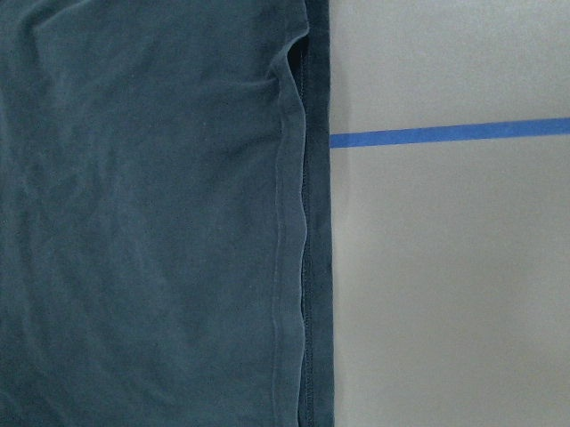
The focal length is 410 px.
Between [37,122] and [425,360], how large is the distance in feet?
1.217

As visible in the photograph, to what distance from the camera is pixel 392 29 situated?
279mm

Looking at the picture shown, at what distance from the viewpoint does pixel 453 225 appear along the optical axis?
26.9 cm

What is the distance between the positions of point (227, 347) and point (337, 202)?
0.459 feet

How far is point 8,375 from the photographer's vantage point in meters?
0.398

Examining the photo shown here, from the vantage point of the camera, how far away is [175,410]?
337 millimetres

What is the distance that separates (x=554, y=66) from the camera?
0.248 m

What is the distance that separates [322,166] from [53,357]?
30.5 cm

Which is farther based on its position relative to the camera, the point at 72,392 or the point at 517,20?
the point at 72,392

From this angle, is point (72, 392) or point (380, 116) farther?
point (72, 392)

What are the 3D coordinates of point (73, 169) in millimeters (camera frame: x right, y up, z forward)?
(-184, 37, 357)

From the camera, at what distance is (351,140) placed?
29.1 cm

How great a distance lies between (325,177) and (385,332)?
116 mm

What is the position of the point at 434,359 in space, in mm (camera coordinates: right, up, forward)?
(99, -99, 276)

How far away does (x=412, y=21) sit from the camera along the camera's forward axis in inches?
10.81

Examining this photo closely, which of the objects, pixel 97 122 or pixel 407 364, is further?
pixel 97 122

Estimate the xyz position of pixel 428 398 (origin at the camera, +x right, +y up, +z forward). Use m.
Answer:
(0.096, -0.126, 0.277)

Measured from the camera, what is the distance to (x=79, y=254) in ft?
1.190

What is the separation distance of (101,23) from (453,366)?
0.372 m

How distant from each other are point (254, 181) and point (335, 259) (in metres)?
0.082

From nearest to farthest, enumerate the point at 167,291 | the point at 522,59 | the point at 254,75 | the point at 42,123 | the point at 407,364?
1. the point at 522,59
2. the point at 407,364
3. the point at 254,75
4. the point at 167,291
5. the point at 42,123

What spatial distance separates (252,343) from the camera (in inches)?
12.21

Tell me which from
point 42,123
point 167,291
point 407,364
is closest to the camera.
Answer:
point 407,364
